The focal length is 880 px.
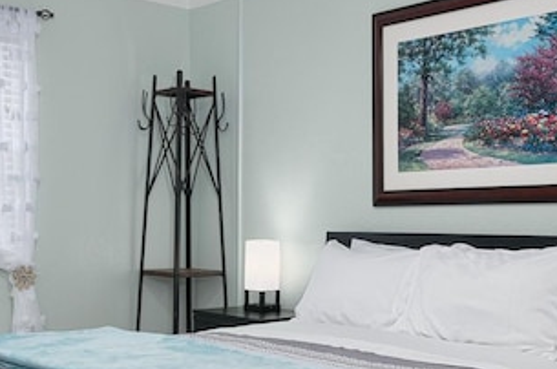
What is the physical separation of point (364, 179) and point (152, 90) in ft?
5.25

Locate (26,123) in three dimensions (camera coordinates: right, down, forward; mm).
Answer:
(-1383, -332, 4932)

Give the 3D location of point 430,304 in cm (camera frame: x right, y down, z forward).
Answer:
(63, 50, 363)

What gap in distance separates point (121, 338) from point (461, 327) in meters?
1.33

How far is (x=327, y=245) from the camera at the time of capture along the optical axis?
450 centimetres

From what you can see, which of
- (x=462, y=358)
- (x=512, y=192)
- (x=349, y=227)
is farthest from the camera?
(x=349, y=227)

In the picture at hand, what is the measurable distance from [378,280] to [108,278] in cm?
204

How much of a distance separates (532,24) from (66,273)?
2922 mm

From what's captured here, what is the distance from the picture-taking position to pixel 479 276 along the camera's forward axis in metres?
3.53

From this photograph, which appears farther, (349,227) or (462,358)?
(349,227)

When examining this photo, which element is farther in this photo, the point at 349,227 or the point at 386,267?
the point at 349,227

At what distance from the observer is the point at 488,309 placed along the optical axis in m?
3.42

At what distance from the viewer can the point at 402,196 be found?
14.5 ft

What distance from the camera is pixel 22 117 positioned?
16.1 feet

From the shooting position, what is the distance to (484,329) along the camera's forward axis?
340 centimetres

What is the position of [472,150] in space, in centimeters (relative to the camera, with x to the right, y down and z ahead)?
(91, -16, 413)

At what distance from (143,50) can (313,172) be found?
4.60ft

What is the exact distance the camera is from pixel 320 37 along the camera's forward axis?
4926 millimetres

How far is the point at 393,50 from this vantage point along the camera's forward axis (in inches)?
177

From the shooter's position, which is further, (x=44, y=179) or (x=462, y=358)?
(x=44, y=179)

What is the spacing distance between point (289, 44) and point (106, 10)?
45.1 inches

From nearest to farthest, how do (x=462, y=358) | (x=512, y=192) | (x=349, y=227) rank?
(x=462, y=358) → (x=512, y=192) → (x=349, y=227)

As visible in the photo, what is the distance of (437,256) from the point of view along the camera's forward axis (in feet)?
12.5
